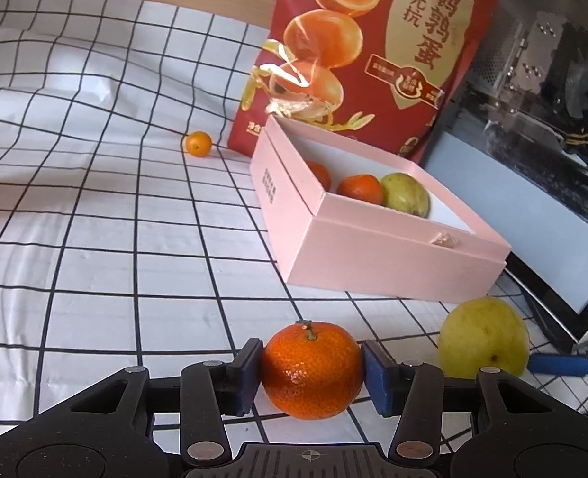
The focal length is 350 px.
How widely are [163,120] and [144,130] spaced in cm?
2.7

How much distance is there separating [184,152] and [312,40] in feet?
0.638

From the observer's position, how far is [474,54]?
0.401 metres

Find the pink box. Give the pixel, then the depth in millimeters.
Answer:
(384, 252), 237 millimeters

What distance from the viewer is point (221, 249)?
0.245m

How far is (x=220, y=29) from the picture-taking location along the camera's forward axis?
394mm

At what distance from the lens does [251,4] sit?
0.391 metres

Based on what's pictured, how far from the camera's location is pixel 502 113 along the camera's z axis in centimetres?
43.5

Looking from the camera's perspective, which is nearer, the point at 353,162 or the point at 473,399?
the point at 473,399

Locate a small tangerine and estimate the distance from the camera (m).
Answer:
[312,370], 0.121 m

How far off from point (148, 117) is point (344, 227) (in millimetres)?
277

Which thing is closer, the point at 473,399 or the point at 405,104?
the point at 473,399

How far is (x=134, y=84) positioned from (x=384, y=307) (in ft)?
1.143

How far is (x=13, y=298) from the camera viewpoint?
139 millimetres

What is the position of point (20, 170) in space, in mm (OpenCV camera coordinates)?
(-236, -63, 234)

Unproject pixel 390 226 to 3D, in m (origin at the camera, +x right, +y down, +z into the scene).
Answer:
(0.064, -0.008, 0.228)

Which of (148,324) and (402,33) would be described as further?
(402,33)

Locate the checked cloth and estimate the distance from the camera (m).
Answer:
[72, 252], 0.185 m

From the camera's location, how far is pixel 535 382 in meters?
0.224

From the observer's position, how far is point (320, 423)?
0.487ft
